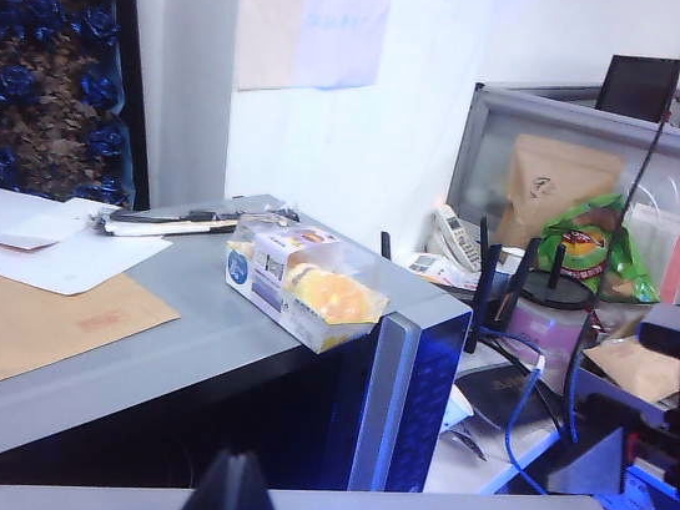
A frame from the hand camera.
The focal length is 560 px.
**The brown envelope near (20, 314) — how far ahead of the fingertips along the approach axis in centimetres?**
26.3 centimeters

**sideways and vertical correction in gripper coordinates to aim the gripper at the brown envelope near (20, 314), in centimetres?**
left 18.8 centimeters, then down 16.9 centimeters

